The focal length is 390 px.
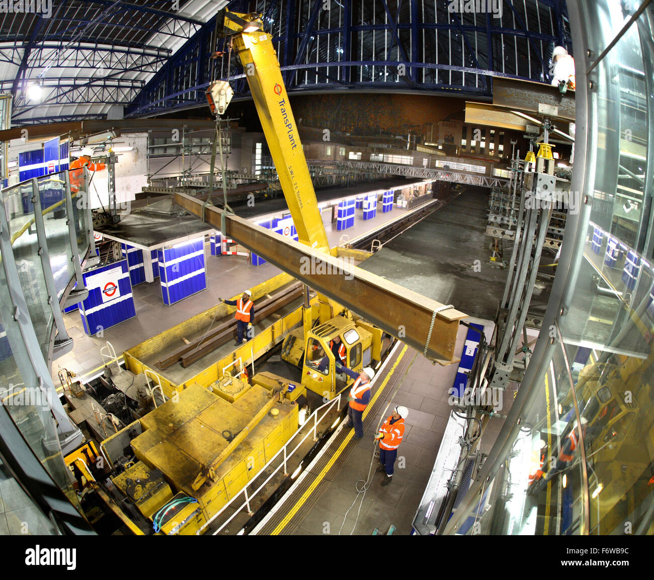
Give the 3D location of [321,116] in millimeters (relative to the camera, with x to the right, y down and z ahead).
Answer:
(-352, -11544, 25797)

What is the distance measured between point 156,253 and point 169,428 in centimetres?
1014

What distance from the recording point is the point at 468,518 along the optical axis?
312 cm

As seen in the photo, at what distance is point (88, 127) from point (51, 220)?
1309 cm

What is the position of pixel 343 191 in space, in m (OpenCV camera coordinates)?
(1.02, -5.97, 23.38)

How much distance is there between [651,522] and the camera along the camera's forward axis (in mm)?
1137

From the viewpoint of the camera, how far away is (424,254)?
1132 cm

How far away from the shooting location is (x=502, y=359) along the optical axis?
5.88 metres

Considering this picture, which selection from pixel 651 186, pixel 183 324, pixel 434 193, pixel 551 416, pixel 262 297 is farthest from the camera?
pixel 434 193

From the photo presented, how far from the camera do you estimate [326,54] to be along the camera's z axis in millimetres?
24703

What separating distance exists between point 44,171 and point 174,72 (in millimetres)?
21911

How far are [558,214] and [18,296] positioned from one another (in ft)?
28.1

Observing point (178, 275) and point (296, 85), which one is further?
point (296, 85)

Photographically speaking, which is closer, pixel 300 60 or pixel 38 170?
pixel 38 170

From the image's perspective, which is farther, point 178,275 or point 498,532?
point 178,275

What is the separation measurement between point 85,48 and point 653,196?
3703 centimetres

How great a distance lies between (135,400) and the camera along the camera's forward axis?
923 cm

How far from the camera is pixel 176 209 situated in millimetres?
15961

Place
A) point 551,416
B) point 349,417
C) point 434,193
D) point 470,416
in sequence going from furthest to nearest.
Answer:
1. point 434,193
2. point 349,417
3. point 470,416
4. point 551,416

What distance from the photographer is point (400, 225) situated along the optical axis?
26.3m

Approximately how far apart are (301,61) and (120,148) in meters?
12.3

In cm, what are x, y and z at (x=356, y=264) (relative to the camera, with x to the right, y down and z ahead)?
(88, -74, 1134)

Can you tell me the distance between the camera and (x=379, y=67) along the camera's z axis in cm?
2411
